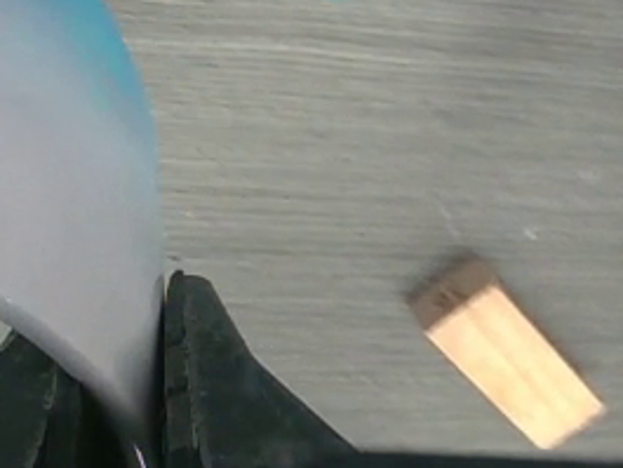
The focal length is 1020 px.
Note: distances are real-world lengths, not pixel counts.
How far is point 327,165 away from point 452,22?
0.048 meters

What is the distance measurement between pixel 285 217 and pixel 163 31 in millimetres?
67

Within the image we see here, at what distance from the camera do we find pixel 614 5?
268 millimetres

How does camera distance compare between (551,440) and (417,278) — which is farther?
(551,440)

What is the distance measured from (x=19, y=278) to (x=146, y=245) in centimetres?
2.9

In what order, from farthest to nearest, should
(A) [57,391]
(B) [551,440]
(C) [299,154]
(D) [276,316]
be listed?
(B) [551,440] → (D) [276,316] → (C) [299,154] → (A) [57,391]

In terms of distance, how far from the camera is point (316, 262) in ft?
0.950

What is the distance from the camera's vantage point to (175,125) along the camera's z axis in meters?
0.250

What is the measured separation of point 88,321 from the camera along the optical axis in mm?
102

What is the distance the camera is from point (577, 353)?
34.4 centimetres

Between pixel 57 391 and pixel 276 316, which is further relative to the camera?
pixel 276 316

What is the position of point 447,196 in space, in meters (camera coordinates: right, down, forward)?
(0.036, -0.011, 0.289)

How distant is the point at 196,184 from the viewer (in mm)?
263

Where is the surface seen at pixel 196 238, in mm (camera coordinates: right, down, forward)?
(-32, 1, 273)

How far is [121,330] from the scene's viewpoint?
0.107m

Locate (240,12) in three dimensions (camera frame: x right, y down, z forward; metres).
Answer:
(-0.017, -0.052, 0.237)

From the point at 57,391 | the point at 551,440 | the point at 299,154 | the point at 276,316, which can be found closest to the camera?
the point at 57,391

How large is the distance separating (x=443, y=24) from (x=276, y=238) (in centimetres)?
7.2

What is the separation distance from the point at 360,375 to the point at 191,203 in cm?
8.8

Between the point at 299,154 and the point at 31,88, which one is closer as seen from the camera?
the point at 31,88

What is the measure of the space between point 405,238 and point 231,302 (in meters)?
0.052

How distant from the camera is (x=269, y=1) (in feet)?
0.781

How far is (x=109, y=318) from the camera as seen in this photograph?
0.105 meters
